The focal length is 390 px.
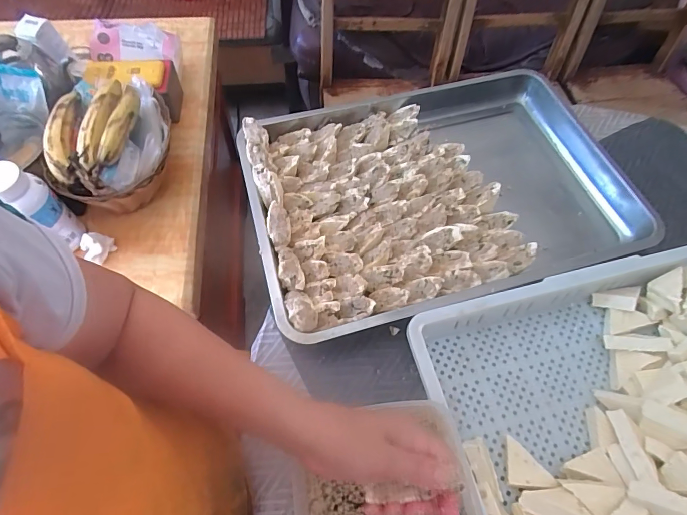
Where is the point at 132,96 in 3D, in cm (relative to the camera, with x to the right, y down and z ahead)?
(-36.8, -28.0, 68.5)

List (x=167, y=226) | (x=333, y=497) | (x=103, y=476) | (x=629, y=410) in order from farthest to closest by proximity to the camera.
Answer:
(x=167, y=226)
(x=629, y=410)
(x=333, y=497)
(x=103, y=476)

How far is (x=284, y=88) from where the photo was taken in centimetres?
152.0

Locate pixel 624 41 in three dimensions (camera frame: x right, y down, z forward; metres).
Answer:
(0.980, -0.751, 1.369)

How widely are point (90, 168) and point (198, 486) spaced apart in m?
0.536

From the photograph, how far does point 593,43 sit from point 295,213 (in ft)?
4.302

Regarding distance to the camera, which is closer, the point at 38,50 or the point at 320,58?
the point at 38,50

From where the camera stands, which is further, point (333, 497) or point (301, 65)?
point (301, 65)

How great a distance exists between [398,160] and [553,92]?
29.6cm

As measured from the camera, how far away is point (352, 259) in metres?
0.485

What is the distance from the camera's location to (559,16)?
1.165 metres

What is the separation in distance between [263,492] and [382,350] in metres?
0.192

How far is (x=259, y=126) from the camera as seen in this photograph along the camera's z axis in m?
0.565

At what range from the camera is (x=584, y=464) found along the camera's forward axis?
38.9 centimetres

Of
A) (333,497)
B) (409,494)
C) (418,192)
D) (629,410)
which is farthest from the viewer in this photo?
(418,192)

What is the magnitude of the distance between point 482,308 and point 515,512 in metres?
0.198

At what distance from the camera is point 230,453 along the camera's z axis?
362 mm

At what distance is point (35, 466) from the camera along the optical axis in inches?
6.97

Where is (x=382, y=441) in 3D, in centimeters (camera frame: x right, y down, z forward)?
(2.8, 13.1, 28.1)

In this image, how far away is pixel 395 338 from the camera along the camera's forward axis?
47.2 centimetres

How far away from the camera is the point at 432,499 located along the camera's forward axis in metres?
0.297

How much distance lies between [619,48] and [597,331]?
4.501 feet
